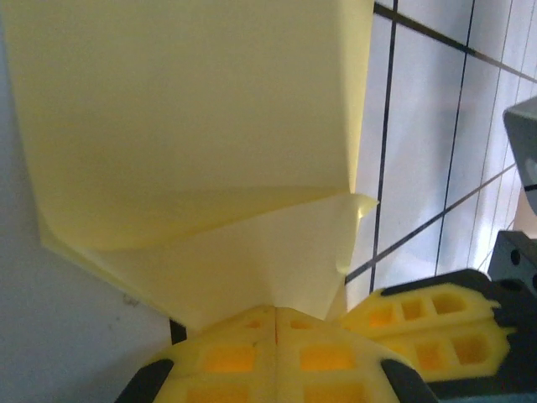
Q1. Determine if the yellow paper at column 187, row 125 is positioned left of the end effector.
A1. yes

